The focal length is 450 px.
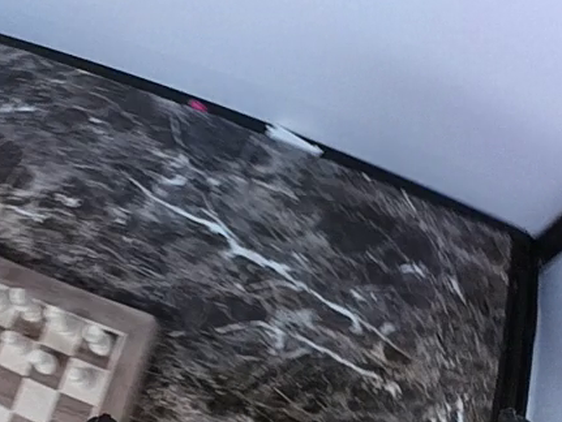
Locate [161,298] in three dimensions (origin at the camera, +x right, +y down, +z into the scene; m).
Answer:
(-0.104, 0.075, 0.372)

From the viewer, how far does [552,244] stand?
47.3cm

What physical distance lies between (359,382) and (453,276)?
0.15 metres

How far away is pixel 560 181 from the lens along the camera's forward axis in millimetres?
430

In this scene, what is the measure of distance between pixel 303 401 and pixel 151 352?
130 millimetres

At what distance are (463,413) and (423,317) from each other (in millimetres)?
100

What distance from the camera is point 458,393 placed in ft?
1.19

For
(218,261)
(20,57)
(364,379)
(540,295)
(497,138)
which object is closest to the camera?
(364,379)

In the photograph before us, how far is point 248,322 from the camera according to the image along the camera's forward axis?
0.37 metres

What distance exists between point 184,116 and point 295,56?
0.14 meters

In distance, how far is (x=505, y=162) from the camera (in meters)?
0.44

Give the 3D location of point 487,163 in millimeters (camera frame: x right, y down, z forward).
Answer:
(226, -54, 455)

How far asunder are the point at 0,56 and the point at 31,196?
26.1 cm

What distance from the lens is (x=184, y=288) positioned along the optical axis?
381 mm

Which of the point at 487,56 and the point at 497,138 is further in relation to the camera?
the point at 497,138

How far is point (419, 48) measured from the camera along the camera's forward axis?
15.21 inches

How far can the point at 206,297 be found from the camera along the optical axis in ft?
1.24

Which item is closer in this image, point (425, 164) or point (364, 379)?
point (364, 379)

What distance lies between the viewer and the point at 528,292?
1.486 feet

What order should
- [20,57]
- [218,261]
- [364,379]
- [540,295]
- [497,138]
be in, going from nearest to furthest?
[364,379]
[218,261]
[497,138]
[540,295]
[20,57]

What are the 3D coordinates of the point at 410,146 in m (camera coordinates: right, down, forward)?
(0.143, -0.072, 0.480)

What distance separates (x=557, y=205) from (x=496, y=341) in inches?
7.35

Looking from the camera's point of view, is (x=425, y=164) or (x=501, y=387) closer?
(x=501, y=387)
